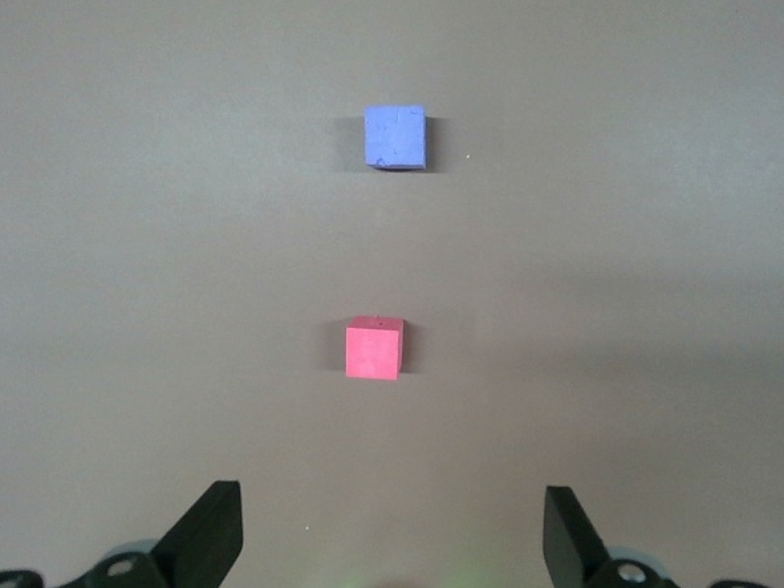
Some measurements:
A caption banner slides in from one edge of the photo. From which edge, bottom or top, must it come to cover the pinkish-red cube at pixel column 373, row 337 before the purple-blue cube at pixel column 393, row 128?
bottom
If the pinkish-red cube at pixel column 373, row 337 is the target, is a leftward correction in the camera view the wrong move?
no
